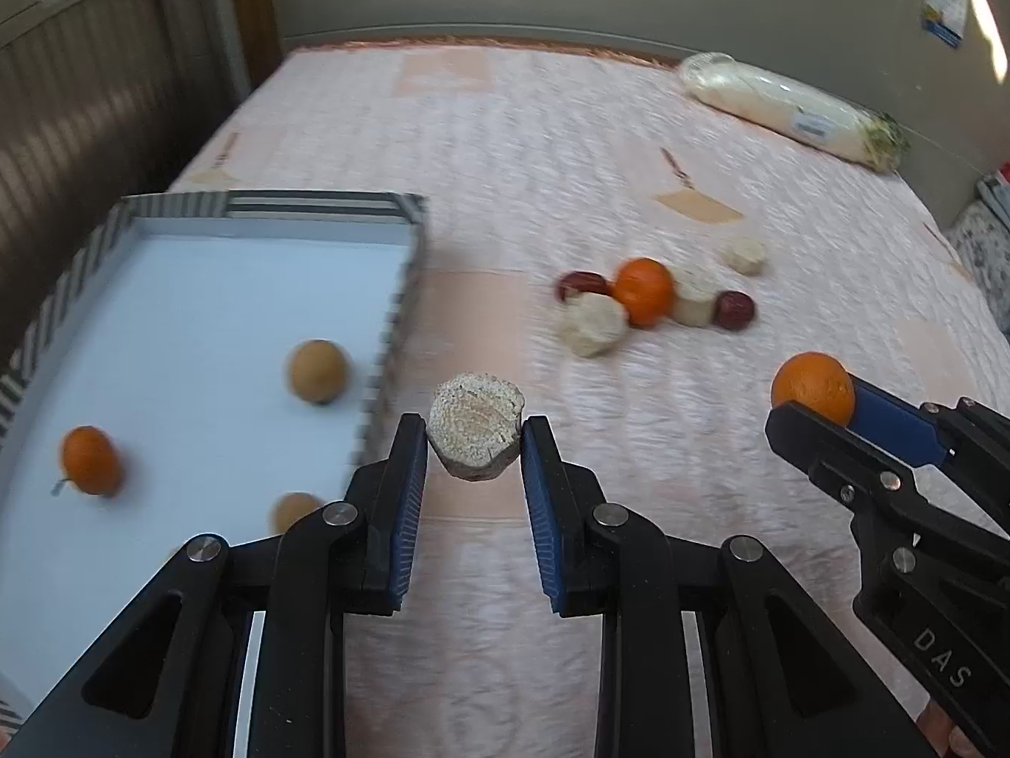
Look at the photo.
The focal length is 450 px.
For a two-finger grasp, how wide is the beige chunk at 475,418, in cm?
about 2cm
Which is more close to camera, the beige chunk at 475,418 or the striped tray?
the beige chunk
